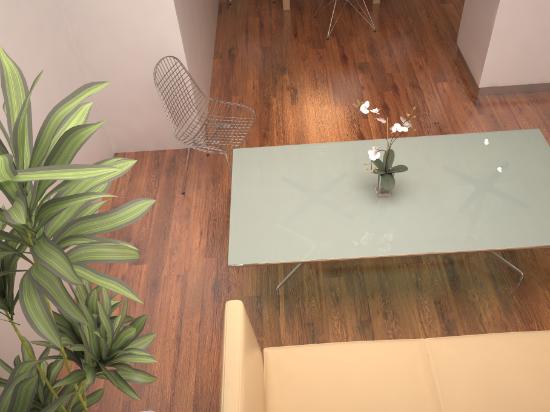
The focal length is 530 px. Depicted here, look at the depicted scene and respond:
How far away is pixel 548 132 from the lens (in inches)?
163

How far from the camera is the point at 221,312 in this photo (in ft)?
10.3

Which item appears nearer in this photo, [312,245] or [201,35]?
[312,245]

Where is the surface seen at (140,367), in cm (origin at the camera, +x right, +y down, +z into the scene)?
(-75, 89, 290)

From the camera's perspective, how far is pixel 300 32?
553 cm

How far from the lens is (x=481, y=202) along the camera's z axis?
285 cm

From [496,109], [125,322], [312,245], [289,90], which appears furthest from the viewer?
[289,90]

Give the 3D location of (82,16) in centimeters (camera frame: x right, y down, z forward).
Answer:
(-122, -120, 356)

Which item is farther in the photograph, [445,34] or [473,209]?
[445,34]

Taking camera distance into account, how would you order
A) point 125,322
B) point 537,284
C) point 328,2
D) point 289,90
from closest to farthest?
point 125,322, point 537,284, point 289,90, point 328,2

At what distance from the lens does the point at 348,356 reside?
7.83ft

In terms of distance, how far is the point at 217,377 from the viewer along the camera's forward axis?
2820 millimetres

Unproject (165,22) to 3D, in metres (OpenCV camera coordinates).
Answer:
(-0.71, -1.18, 3.60)

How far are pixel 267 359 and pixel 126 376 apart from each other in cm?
84

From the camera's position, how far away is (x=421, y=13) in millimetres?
5650

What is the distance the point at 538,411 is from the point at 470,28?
3.45 metres

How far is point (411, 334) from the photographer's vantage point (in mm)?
2931

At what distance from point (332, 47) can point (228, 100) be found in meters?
1.25

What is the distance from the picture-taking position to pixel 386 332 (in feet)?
9.68

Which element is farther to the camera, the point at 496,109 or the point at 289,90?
the point at 289,90

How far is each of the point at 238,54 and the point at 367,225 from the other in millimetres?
3071

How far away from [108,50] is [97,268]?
1.47 meters

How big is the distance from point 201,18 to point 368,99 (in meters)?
1.56
